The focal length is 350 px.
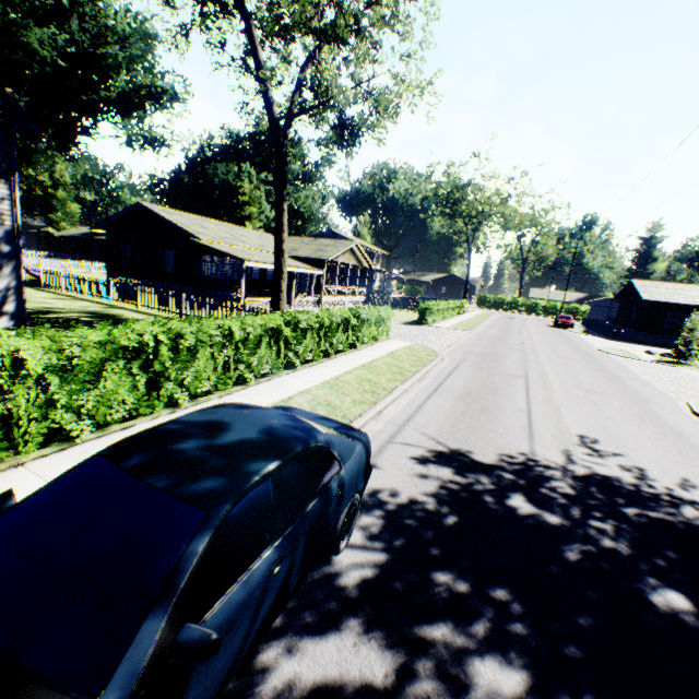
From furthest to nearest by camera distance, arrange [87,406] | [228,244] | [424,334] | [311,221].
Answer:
[311,221] → [228,244] → [424,334] → [87,406]

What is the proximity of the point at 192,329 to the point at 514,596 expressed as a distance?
6884 millimetres

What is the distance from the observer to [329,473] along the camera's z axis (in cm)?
364

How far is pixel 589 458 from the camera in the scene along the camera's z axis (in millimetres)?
7512

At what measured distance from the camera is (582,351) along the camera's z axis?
2456 centimetres

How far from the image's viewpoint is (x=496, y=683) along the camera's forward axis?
295 centimetres

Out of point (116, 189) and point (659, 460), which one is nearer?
point (659, 460)

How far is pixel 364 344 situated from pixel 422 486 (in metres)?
11.9

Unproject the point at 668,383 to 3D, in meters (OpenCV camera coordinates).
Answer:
(15.04, 1.62, 16.45)

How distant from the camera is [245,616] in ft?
7.89

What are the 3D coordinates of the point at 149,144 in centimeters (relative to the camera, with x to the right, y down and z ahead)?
(-2606, -2662, 4544)

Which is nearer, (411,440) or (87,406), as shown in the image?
(87,406)

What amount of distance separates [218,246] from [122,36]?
107 feet

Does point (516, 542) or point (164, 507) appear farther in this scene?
point (516, 542)

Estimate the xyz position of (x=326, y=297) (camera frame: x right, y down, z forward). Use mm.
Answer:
(-2198, -4857, 32719)

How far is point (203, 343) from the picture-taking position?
7758mm

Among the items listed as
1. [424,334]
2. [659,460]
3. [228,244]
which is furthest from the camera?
[228,244]

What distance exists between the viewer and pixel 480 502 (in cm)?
545

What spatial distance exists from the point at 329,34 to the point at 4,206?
1530cm

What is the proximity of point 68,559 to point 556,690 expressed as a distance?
3.90 m

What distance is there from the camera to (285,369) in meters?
11.4

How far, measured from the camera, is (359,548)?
425cm

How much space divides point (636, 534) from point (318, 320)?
969 centimetres
